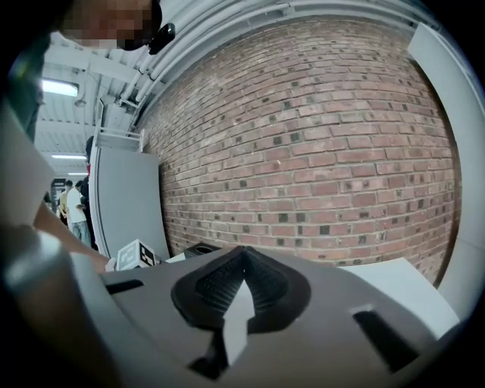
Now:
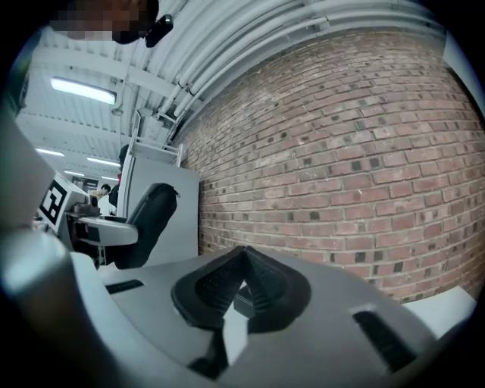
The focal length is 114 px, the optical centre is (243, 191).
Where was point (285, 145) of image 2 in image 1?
[223, 126]
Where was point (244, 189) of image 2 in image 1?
[193, 166]
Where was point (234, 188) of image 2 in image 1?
[186, 166]
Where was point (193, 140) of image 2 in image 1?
[154, 124]
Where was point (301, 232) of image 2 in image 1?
[234, 198]
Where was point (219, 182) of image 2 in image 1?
[175, 162]
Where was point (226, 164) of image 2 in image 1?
[180, 146]
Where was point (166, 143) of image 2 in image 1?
[129, 129]
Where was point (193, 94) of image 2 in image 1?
[153, 79]
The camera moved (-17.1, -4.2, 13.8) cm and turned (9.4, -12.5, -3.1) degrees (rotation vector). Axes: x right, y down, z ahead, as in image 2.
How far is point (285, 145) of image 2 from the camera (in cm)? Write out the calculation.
Same point in image 1: (223, 126)
Lens distortion: too large to triangulate
Estimated depth ~ 54.1 cm
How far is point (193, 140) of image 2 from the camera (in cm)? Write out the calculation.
Same point in image 1: (154, 124)
Lens distortion: too large to triangulate
Estimated depth ~ 129.7 cm
